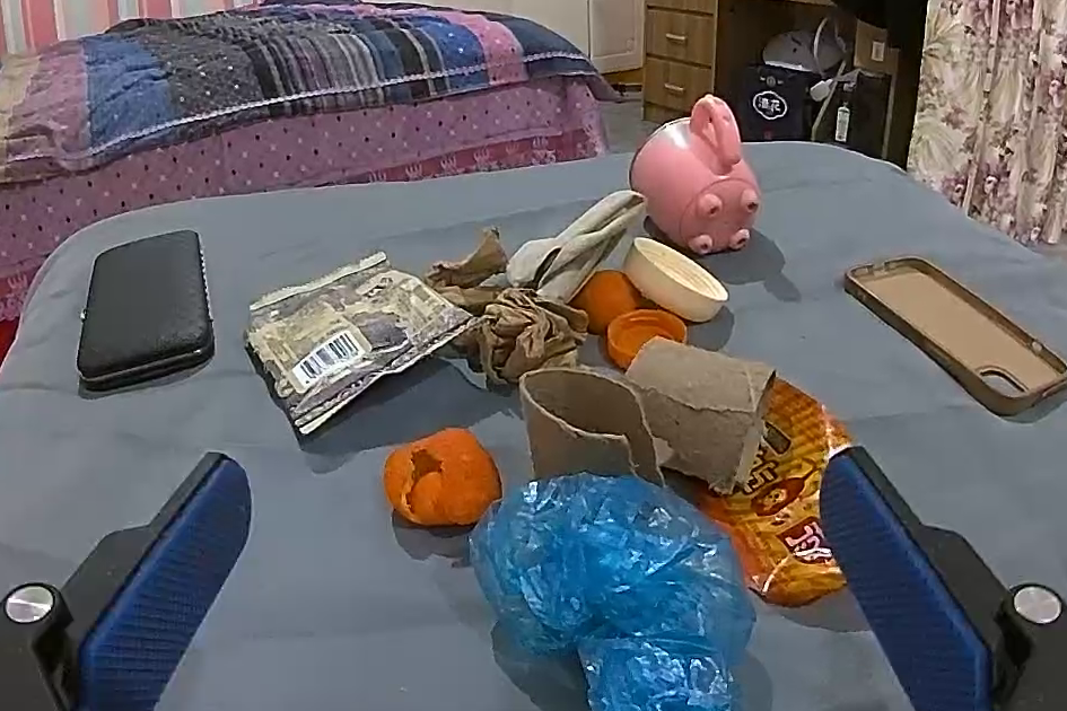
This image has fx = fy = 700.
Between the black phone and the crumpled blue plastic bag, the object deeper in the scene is the black phone.
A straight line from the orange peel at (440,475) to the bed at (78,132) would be 1037 mm long.
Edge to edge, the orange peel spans 43 mm.
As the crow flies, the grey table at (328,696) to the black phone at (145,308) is 267 mm.
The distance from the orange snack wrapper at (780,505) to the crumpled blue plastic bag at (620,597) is 93 mm.
